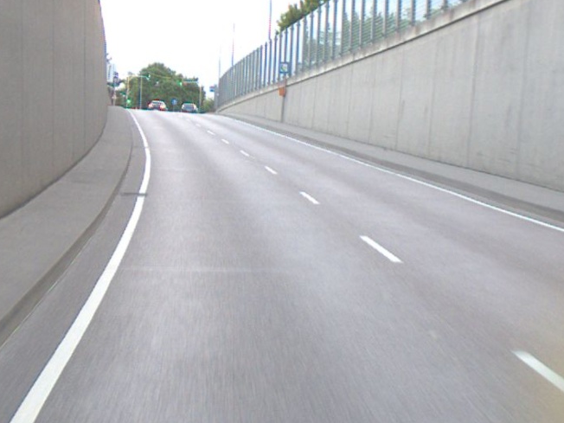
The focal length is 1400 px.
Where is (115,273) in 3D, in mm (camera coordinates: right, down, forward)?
(-1662, 593, 14023)

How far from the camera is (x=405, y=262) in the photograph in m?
16.0

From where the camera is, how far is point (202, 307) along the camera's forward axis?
1180 centimetres

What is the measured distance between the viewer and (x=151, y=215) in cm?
2161

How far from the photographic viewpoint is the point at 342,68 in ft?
187

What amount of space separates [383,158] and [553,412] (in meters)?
34.7

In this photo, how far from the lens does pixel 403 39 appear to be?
44.9m

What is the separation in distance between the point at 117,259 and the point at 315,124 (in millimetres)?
49294

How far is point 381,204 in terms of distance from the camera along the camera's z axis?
25734mm

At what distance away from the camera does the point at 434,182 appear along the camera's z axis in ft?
106

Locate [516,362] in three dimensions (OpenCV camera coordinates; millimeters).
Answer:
(1567, 959, 9405)

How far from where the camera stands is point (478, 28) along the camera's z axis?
3503 cm

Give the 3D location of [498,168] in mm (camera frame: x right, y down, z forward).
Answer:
(4895, -938, 31552)

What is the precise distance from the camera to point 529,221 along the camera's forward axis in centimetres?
2273
